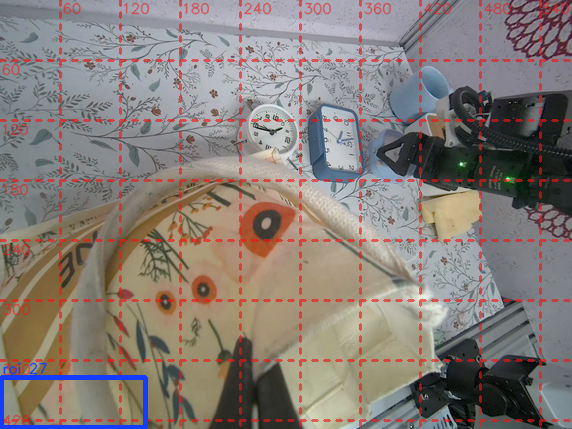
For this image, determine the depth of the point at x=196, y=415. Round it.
About 11 centimetres.
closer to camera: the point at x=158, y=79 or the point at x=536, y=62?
The point at x=158, y=79.
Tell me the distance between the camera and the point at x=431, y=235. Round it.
About 60 centimetres.
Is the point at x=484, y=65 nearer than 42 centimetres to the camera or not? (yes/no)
No.
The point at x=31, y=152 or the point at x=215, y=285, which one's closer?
The point at x=215, y=285.
